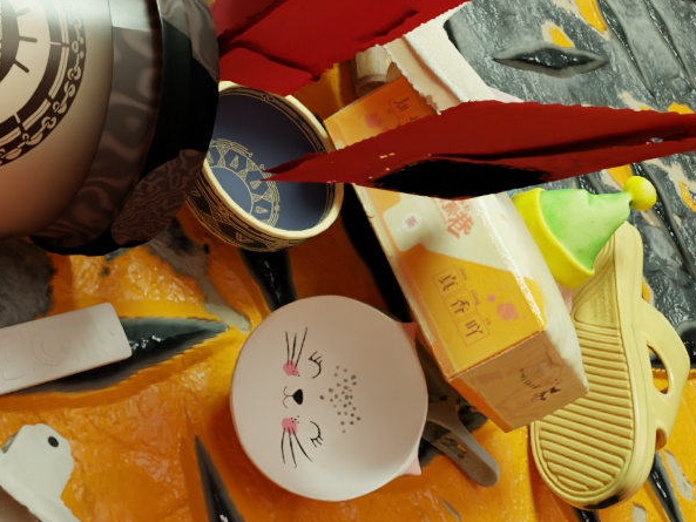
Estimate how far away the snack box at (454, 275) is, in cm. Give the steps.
Edges: (375, 90), (543, 415)
True span ≈ 23.4 cm
Apparent span = √((543 - 375)² + (415 - 90)²) = 366 px
Focal length ≈ 1080 px
Depth = focal length × true span / apparent span = 1080 × 23.4 / 366 = 69.0 cm
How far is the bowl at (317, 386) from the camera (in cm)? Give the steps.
Edges: (328, 295), (328, 501)
True span ≈ 12.1 cm
Apparent span = 501 - 295 = 206 px
Depth = focal length × true span / apparent span = 1080 × 12.1 / 206 = 63.4 cm
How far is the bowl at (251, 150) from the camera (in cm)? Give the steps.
Edges: (262, 91), (262, 251)
True span ≈ 10.2 cm
Apparent span = 251 - 91 = 160 px
Depth = focal length × true span / apparent span = 1080 × 10.2 / 160 = 68.8 cm
